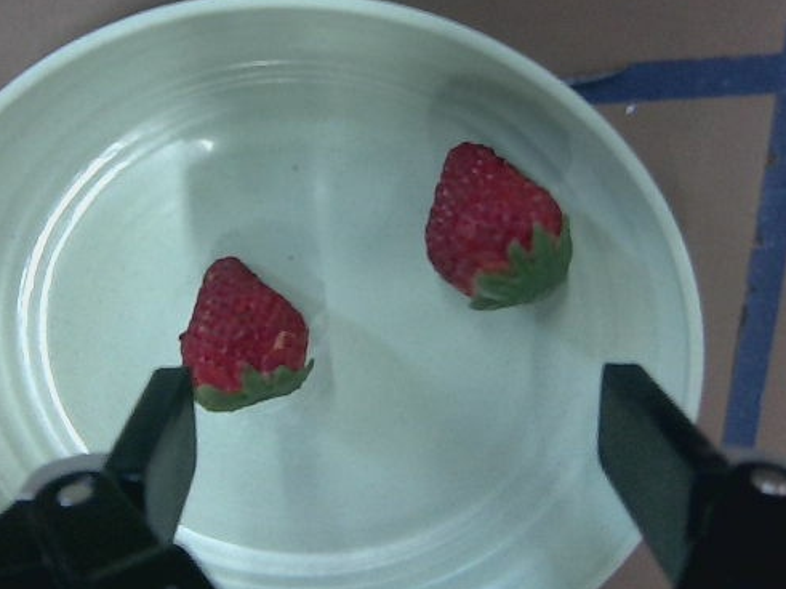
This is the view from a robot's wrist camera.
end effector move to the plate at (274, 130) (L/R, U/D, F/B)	Left: 2.8 centimetres, up: 5.2 centimetres, forward: 2.9 centimetres
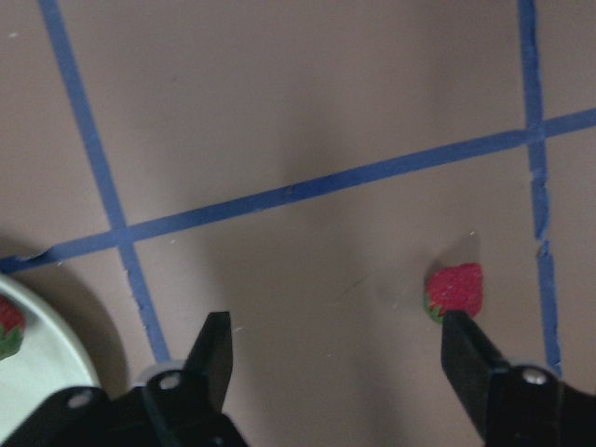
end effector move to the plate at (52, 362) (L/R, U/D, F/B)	Left: 16.6 centimetres, down: 6.6 centimetres, forward: 8.7 centimetres
